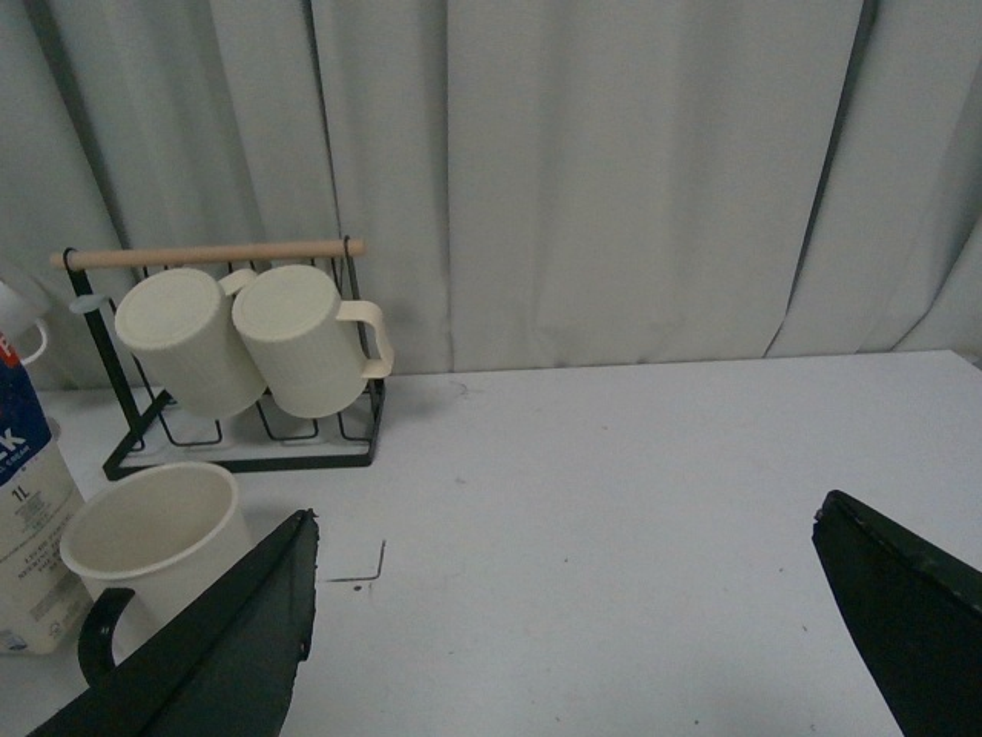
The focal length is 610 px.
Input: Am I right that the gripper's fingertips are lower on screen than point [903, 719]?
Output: no
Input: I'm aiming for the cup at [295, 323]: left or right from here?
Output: left
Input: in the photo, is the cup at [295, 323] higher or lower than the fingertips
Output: higher
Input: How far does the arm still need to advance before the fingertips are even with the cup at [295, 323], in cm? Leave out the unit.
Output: 30.5
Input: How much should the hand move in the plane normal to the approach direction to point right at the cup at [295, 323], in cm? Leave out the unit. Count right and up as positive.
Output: [-14.4, -10.9]
